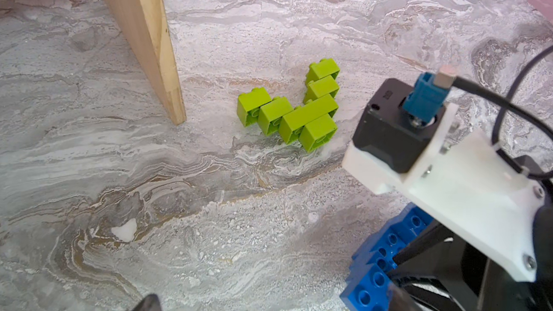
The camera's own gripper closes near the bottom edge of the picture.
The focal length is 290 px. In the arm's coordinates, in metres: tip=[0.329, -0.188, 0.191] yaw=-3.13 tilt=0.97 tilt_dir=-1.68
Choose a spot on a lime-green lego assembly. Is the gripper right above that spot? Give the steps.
Lime-green lego assembly: at (323, 86)
Spot straight below the gripper: (242, 306)
Gap right in the picture ≈ 0.080 m
Gap up in the picture ≈ 0.205 m
Picture right, in the arm's axes = (cos(yaw), sin(yaw)) = (cos(-3.13), sin(-3.13)) = (-1.000, -0.012)
Picture up, in the arm's axes = (-sin(yaw), cos(yaw)) = (0.012, -1.000)
Move = gap right × picture right + gap up × picture up = 0.080 × (-1.000, -0.012) + 0.205 × (0.012, -1.000) = (-0.078, -0.206) m
New position = tip + move = (0.329, -0.188) + (-0.078, -0.206) = (0.251, -0.394) m
Distance to move = √((-0.078)² + (-0.206)²) = 0.220 m
Lined up (within 0.02 m)? 0.220 ≥ 0.02, so no
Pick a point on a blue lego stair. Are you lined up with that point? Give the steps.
Blue lego stair: at (363, 295)
Spot straight below the gripper: (242, 306)
Gap right in the picture ≈ 0.078 m
Gap up in the picture ≈ 0.006 m
Picture right, in the arm's axes = (cos(yaw), sin(yaw)) = (cos(-3.13), sin(-3.13)) = (-1.000, -0.012)
Picture up, in the arm's axes = (-sin(yaw), cos(yaw)) = (0.012, -1.000)
Move = gap right × picture right + gap up × picture up = 0.078 × (-1.000, -0.012) + 0.006 × (0.012, -1.000) = (-0.078, -0.007) m
New position = tip + move = (0.329, -0.188) + (-0.078, -0.007) = (0.251, -0.195) m
Distance to move = √((-0.078)² + (-0.007)²) = 0.078 m
Lined up (within 0.02 m)? 0.078 ≥ 0.02, so no
